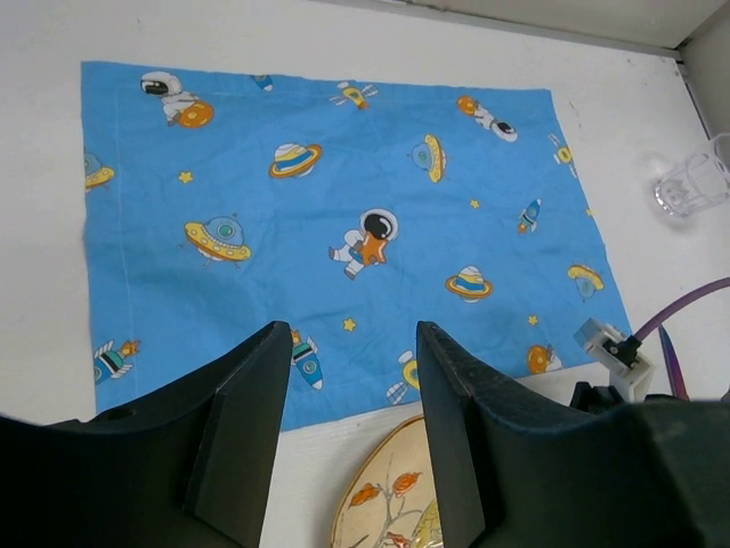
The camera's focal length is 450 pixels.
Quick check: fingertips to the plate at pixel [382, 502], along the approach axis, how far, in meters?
0.006 m

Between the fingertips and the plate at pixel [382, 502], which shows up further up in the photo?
the fingertips

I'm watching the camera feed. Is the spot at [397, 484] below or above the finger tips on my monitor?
below

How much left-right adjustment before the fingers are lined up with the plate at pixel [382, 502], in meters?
0.018 m right

